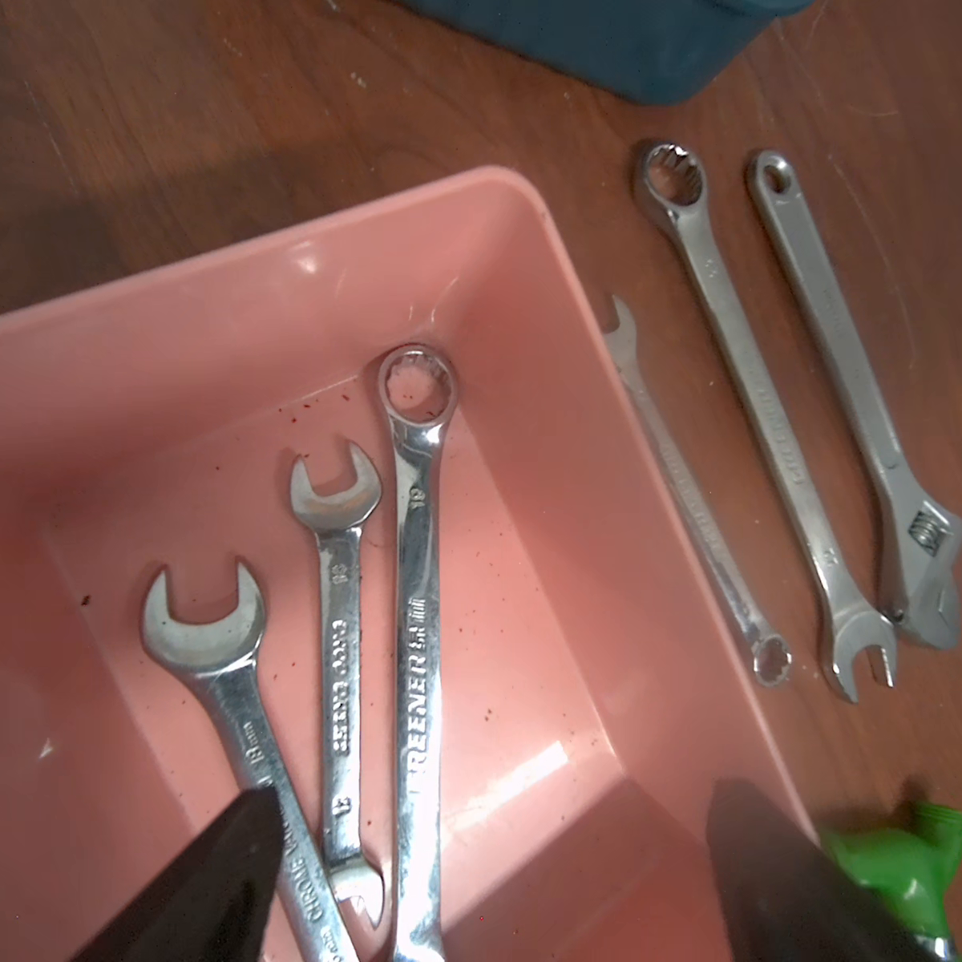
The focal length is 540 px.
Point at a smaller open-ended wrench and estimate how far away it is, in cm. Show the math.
Position in the image: (765, 646)
Opposite edges: (615, 315), (780, 683)
Span in pixels = √((780 - 615)² + (683 - 315)²) = 403 px
Real span ≈ 17.4 cm
Distance = focal length · real span / span in pixels = 540 · 17.4 / 403 = 23.3 cm
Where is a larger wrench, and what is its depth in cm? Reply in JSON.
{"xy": [418, 426], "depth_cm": 19.8}
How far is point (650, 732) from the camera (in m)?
0.19
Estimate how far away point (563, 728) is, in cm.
21.2
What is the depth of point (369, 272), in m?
0.14
